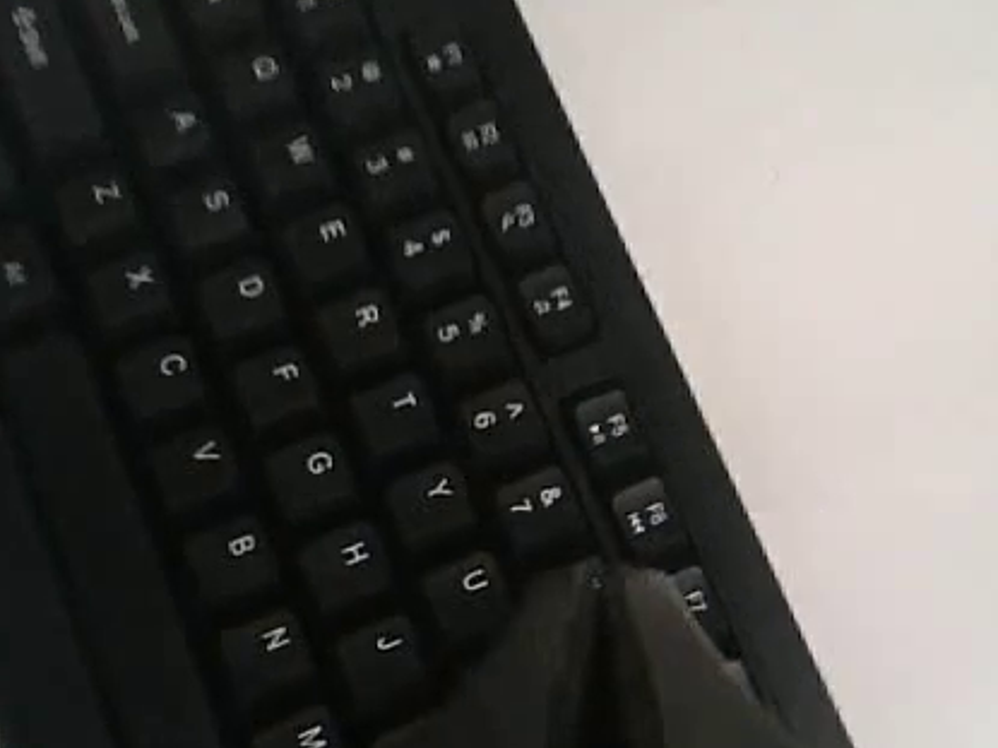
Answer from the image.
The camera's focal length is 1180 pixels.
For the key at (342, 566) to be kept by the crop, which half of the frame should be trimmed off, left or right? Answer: right
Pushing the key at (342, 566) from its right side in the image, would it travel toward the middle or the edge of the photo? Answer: the edge
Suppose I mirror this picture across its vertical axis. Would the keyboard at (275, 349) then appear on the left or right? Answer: right
